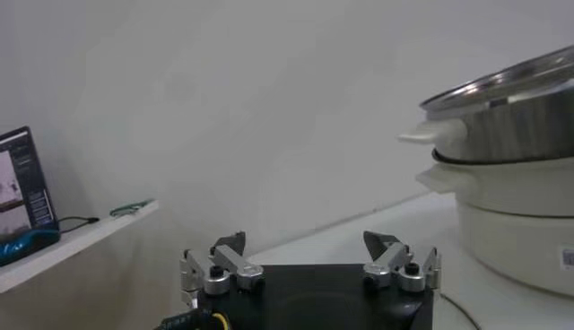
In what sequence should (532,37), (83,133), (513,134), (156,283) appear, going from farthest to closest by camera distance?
(156,283) → (83,133) → (532,37) → (513,134)

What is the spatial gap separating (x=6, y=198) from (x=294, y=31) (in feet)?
2.397

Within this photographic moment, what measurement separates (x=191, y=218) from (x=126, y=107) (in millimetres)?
301

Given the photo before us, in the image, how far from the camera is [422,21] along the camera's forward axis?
0.623 m

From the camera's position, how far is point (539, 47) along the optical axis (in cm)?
61.9

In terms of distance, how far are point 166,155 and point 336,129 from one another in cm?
40.3

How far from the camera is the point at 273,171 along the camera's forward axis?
689 mm

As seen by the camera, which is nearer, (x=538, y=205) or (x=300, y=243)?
(x=538, y=205)

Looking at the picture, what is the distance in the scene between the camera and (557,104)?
0.232m

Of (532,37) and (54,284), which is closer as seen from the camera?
(532,37)

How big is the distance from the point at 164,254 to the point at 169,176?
19.9cm

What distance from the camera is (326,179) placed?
2.254ft

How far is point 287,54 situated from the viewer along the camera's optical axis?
2.123 ft

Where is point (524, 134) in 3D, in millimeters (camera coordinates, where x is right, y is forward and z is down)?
(206, 256, -29)

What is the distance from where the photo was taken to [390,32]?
0.629 metres

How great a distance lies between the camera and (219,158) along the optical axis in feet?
2.261

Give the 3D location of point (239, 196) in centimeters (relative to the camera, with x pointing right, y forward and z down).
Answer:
(-12.1, 70.1, 6.9)

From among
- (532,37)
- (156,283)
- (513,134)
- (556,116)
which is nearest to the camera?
(556,116)

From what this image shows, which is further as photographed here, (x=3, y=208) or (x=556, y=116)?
(x=3, y=208)

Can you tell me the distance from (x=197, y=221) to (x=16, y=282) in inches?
15.87

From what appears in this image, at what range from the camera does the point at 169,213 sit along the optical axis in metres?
0.715

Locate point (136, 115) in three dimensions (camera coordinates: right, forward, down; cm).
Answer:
(-35.7, 68.2, -12.2)

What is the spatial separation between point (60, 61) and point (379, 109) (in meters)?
0.738
